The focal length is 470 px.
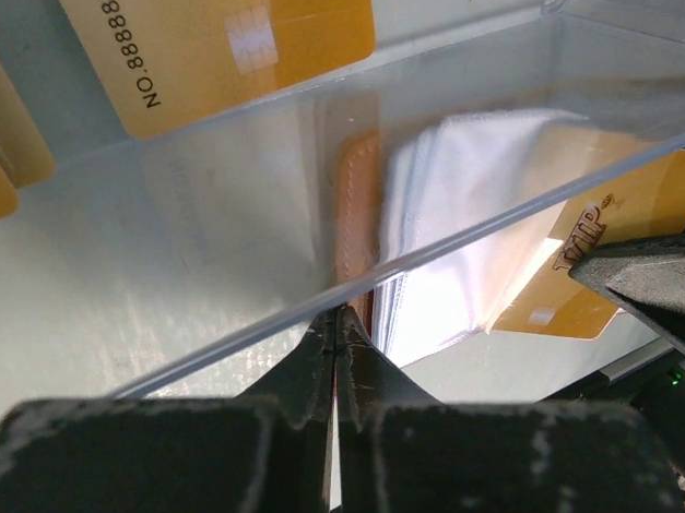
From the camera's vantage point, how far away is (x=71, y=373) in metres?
0.115

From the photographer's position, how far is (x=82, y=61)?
0.080m

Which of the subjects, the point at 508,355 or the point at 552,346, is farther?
the point at 552,346

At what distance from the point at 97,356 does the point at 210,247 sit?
4.0 centimetres

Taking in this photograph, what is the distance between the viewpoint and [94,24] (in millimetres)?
74

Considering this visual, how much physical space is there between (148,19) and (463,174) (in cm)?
8.7

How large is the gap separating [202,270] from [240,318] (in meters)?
0.022

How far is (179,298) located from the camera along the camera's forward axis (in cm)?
11.9

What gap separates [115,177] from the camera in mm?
94

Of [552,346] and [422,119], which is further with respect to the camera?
[552,346]

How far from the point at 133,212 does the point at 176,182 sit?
0.011 metres

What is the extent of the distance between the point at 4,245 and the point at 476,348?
0.186 m

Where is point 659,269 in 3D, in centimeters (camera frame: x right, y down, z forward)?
(10.1, 0.4, 15.0)

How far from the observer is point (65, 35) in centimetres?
7.6

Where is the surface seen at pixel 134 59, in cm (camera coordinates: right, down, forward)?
(-3.5, -3.3, 7.9)

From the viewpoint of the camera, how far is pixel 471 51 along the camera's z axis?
11.9 cm

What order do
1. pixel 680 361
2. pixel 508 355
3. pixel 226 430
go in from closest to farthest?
pixel 226 430 → pixel 508 355 → pixel 680 361

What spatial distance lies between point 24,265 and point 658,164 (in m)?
0.165

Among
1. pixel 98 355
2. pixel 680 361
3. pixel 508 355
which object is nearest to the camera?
pixel 98 355

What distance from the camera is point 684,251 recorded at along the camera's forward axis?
144mm

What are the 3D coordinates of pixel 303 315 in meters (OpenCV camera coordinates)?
(-0.011, 0.017, 0.136)

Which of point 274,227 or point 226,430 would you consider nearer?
point 226,430

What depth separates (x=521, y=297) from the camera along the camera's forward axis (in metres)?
0.169
